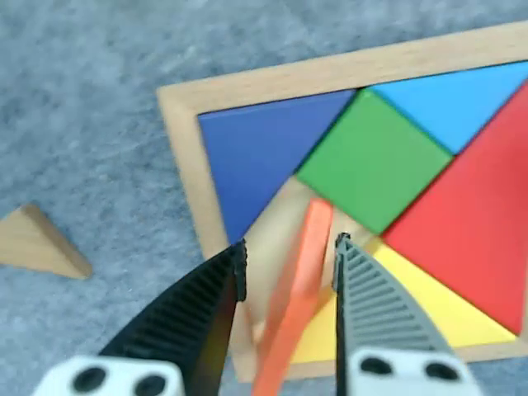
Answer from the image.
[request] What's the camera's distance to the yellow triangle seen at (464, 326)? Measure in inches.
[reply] Approximately 5.5 inches.
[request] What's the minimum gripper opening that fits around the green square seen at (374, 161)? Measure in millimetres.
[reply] That'd be about 35 millimetres.
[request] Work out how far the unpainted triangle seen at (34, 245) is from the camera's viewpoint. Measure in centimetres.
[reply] That's 13.3 centimetres.
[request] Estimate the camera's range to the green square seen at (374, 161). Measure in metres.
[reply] Roughly 0.117 metres from the viewpoint.
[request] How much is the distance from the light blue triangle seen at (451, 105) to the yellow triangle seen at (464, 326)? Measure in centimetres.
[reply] Best guess: 8.3 centimetres.
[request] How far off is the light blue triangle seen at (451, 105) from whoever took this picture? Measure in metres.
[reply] The camera is 0.111 metres from the light blue triangle seen at (451, 105).
